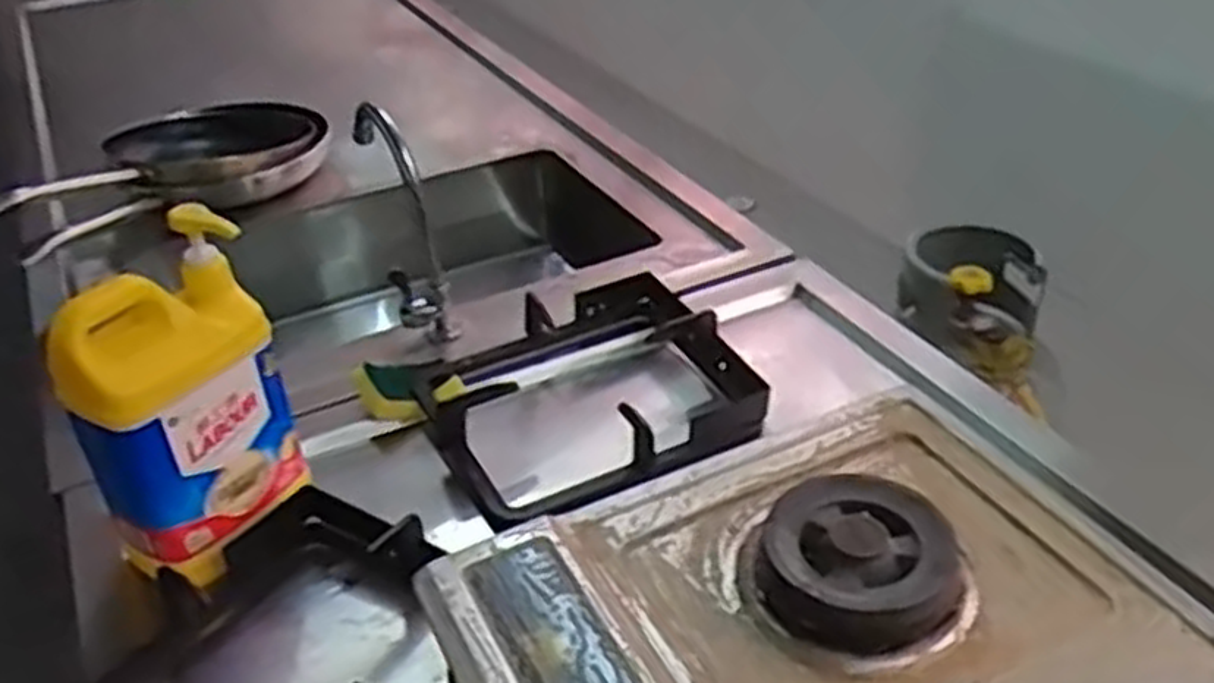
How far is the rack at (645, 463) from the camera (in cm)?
98.6
